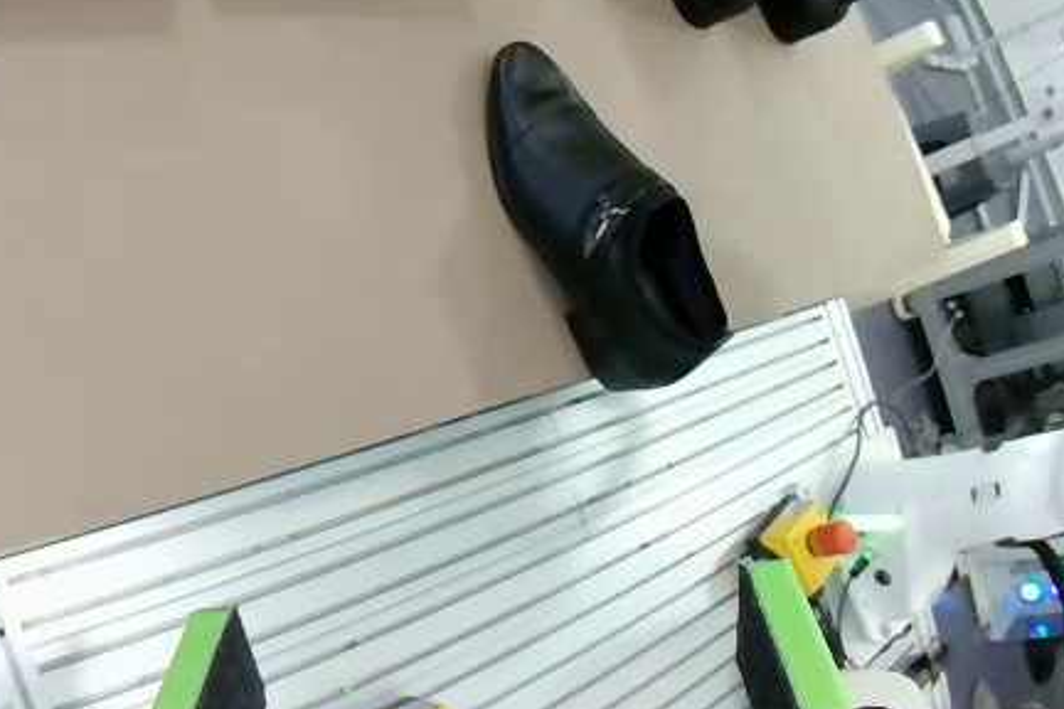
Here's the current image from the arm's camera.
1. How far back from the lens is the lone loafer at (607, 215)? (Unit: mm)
~584 mm
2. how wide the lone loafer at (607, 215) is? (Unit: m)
~0.102 m
